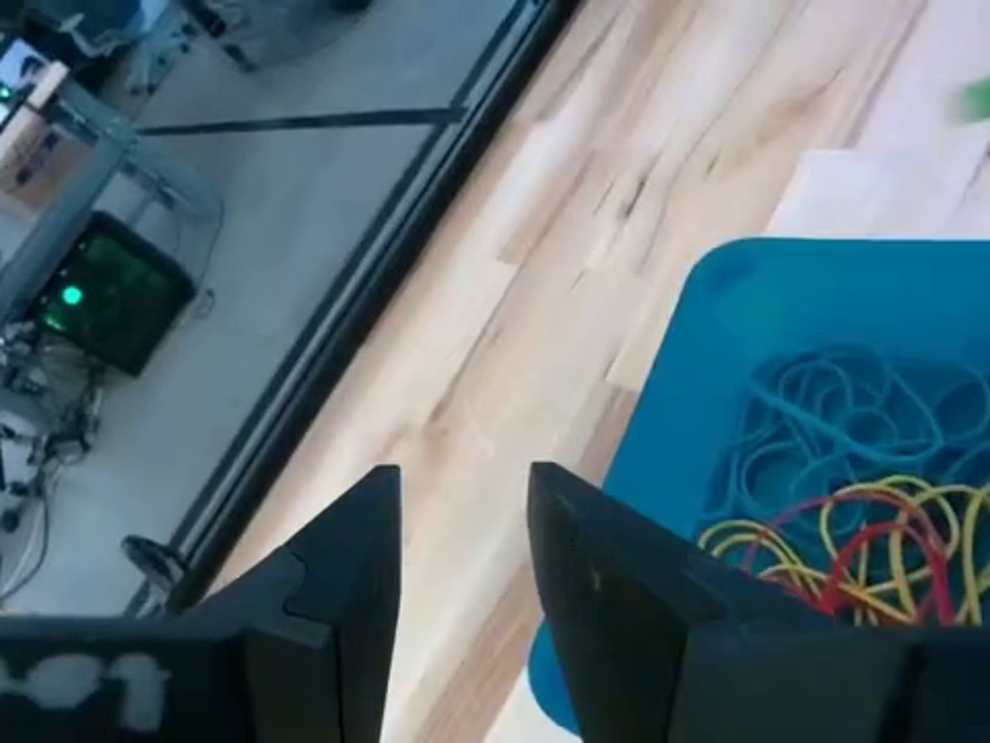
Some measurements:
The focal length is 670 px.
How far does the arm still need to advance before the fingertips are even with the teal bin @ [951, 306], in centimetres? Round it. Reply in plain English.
In the gripper's forward direction, the gap from the tips to the teal bin @ [951, 306] measures 12 cm.
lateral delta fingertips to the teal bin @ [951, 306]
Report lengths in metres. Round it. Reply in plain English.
Laterally, the teal bin @ [951, 306] lies away from the gripper tips by 0.17 m right.
